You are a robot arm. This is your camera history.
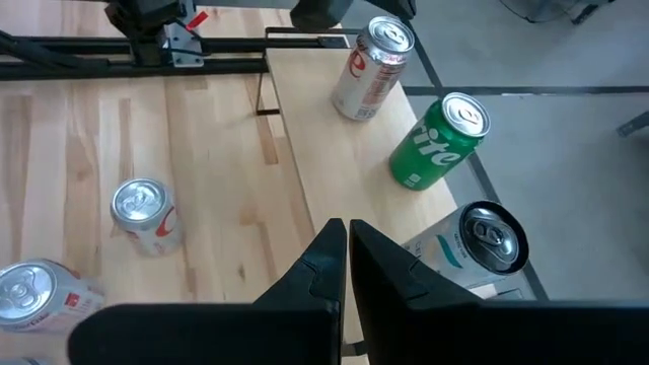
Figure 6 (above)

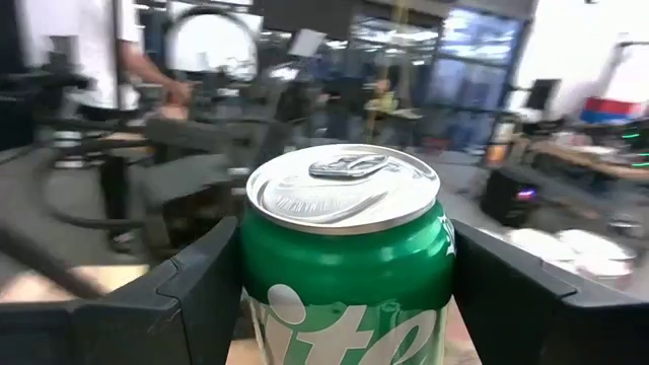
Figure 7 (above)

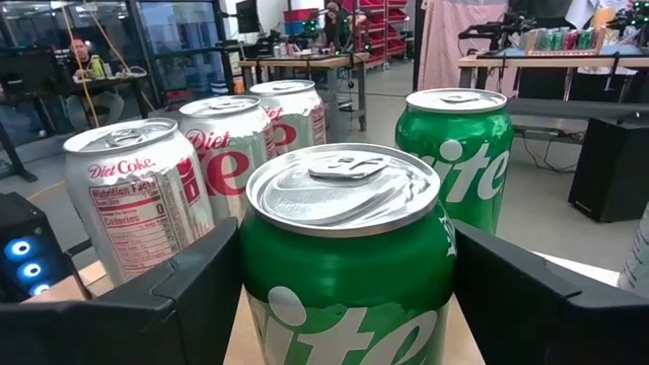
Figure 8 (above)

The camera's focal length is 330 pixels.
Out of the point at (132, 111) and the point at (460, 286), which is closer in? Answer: The point at (460, 286)
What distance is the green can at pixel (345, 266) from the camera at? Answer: 73 millimeters
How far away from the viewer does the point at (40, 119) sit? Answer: 3438 millimeters
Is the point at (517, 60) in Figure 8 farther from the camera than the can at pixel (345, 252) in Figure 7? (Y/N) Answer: Y
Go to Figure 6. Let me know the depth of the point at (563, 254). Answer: 1666 millimeters
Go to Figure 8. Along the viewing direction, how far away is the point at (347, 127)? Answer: 3443 millimeters
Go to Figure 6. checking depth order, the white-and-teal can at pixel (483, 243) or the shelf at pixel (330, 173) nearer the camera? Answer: The white-and-teal can
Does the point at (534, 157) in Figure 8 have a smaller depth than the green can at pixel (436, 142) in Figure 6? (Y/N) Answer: N
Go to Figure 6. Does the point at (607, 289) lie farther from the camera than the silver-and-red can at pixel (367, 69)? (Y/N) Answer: Y
